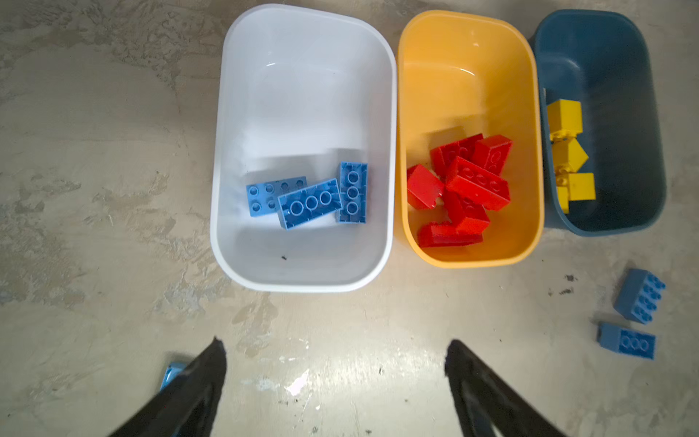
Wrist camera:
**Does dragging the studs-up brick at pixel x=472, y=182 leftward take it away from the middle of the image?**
no

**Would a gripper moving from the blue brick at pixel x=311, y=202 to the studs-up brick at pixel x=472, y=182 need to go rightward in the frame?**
yes

